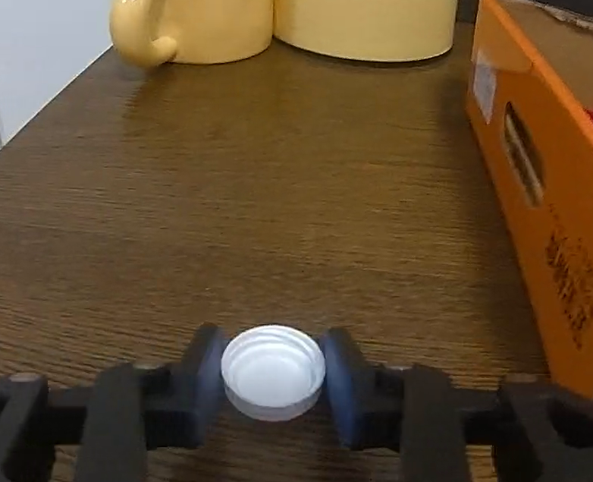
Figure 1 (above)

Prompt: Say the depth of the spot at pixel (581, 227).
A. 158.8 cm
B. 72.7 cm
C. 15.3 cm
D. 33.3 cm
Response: C.

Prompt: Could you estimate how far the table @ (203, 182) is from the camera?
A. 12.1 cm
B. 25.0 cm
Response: B.

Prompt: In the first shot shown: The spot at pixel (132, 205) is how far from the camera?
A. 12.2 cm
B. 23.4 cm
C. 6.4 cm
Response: B.

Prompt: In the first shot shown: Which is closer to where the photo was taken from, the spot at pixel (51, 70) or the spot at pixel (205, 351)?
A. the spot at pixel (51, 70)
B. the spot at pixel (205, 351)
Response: B.

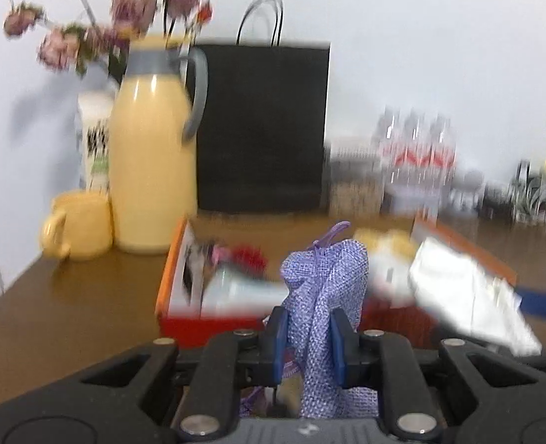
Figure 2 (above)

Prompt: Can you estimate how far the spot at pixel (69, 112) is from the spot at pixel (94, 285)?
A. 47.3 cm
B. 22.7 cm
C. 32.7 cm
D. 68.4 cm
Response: A.

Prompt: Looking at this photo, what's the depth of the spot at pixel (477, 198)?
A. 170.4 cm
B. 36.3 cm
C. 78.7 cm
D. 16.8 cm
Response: C.

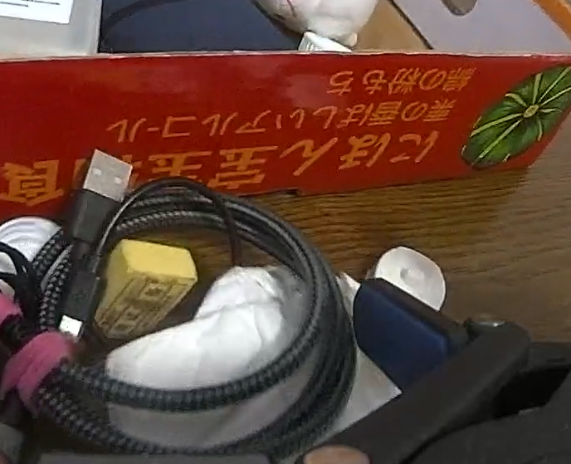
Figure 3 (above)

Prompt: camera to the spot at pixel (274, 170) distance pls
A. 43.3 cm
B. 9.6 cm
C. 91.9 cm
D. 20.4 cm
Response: D.

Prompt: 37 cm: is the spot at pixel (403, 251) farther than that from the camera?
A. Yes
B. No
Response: B.

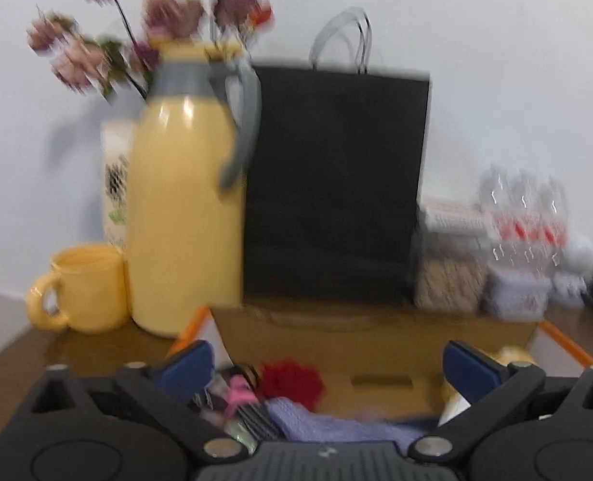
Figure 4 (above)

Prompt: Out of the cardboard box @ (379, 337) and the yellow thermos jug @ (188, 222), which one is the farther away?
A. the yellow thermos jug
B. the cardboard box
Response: A.

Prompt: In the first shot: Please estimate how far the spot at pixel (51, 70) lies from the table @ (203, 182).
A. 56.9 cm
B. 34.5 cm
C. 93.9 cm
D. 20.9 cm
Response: A.

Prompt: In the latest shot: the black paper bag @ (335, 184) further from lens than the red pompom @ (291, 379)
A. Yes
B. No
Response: A.

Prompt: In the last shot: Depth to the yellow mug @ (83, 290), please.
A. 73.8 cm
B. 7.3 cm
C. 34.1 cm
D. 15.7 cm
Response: C.

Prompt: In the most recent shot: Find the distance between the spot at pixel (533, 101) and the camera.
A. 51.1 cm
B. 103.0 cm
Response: A.

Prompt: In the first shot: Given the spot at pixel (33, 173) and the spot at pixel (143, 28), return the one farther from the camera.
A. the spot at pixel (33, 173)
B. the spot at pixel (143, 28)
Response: B.

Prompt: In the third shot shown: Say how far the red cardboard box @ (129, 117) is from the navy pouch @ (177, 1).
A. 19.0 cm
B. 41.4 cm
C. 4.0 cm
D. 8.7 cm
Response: D.

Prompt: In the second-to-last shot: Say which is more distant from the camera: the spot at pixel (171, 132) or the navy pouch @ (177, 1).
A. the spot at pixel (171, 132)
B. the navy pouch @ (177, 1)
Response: B.

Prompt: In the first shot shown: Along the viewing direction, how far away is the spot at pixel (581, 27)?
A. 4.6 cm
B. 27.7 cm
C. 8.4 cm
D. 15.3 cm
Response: B.

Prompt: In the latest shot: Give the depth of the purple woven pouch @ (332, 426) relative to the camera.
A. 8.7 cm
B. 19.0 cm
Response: B.

